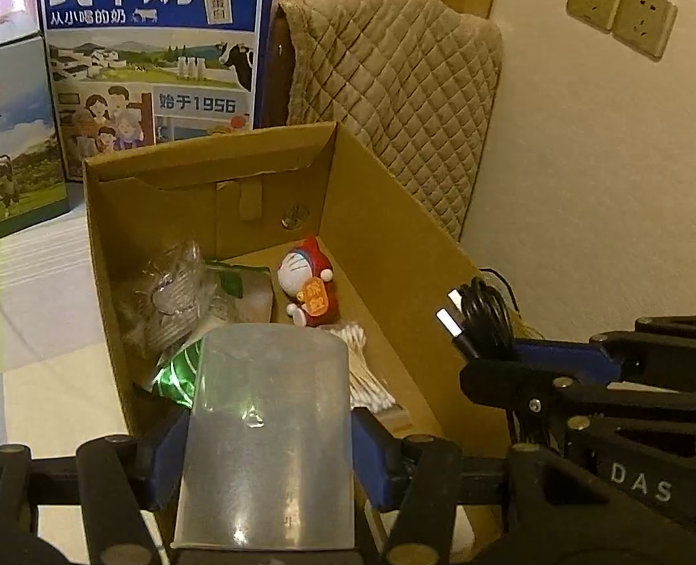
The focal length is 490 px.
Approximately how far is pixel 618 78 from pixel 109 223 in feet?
2.238

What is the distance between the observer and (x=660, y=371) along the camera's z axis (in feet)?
0.541

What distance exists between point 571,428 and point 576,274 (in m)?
0.717

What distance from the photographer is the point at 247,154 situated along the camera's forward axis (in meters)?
0.376

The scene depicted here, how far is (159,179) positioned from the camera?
1.160 ft

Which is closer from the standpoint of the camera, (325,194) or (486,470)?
(486,470)

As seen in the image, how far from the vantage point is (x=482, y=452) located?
0.323 meters

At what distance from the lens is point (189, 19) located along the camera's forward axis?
374mm

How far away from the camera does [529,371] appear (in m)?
0.168

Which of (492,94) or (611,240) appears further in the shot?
(492,94)

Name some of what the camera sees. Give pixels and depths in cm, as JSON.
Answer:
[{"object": "red-and-white cartoon figurine", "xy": [310, 292], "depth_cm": 38.9}, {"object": "translucent plastic cup", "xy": [269, 439], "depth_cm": 13.1}, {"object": "blue milk carton", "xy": [154, 33], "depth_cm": 38.0}, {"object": "open brown cardboard box", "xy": [390, 210], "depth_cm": 36.8}]

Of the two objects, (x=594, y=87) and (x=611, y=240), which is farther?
(x=611, y=240)

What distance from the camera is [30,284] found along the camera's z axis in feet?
1.247

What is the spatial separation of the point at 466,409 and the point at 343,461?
0.223 metres

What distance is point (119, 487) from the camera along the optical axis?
74 millimetres

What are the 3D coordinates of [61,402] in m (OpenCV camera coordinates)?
(-0.212, 0.090, 0.313)

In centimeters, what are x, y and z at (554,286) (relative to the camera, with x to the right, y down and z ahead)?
(36.4, 0.5, 80.9)

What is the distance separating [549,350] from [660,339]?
4.9cm
